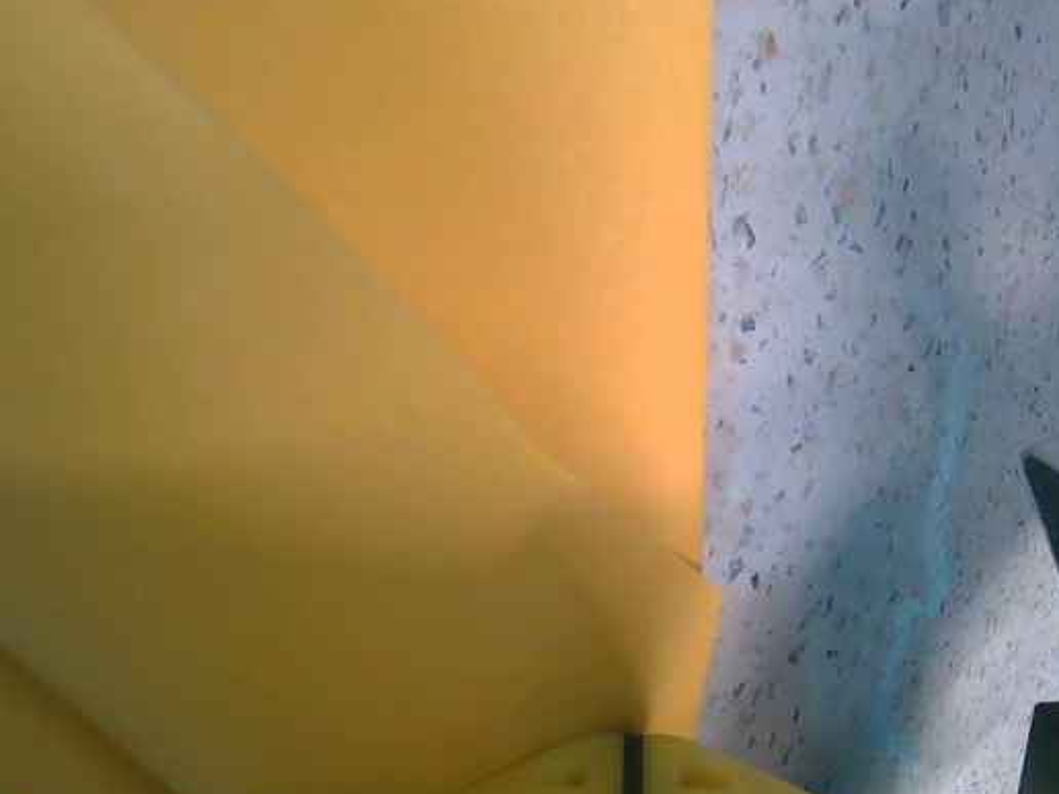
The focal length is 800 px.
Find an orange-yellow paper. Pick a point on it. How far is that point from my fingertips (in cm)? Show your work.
Where the fingertips would meet: at (634, 778), depth: about 9.3 cm
Orange-yellow paper: at (269, 538), depth: about 5.6 cm
Forward = object depth - fingertip depth = 5.6 - 9.3 = -3.7 cm
Right of the fingertips: about -2.6 cm
Down from the fingertips: about -3.0 cm
Total distance = sqrt(forward^2 + right^2 + down^2) = sqrt((-3.7)^2 + (-2.6)^2 + (-3.0)^2) = 5.4 cm
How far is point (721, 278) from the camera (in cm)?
9.0
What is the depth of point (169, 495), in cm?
5.0
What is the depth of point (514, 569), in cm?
7.3
